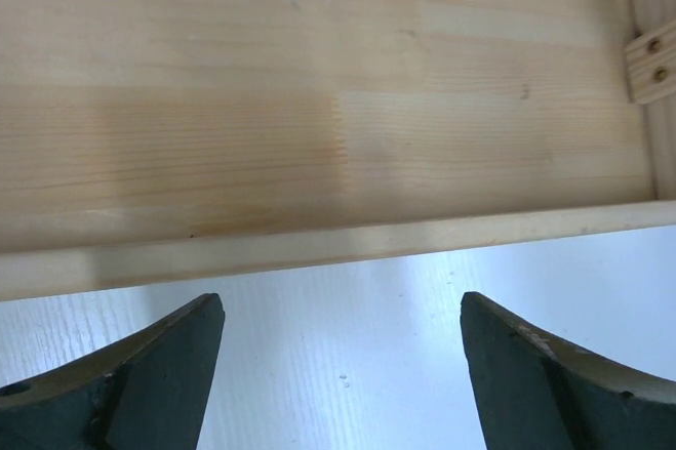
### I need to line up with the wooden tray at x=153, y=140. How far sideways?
Left by 9.2 cm

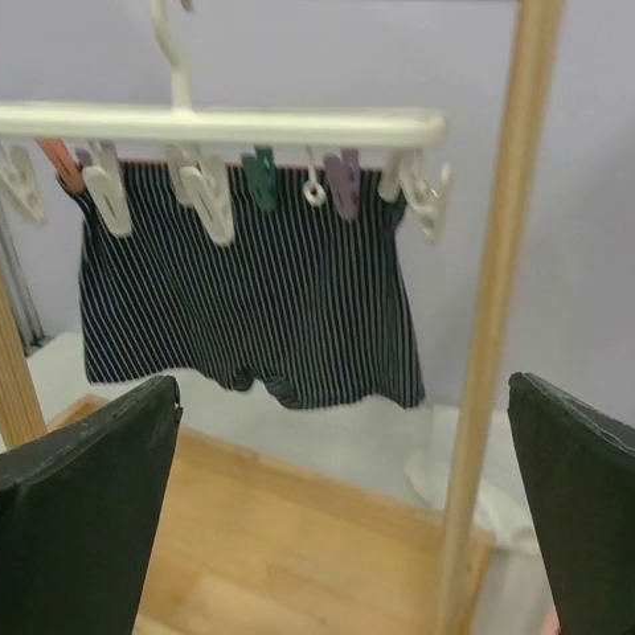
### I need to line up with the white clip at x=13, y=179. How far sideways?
Left by 22.2 cm

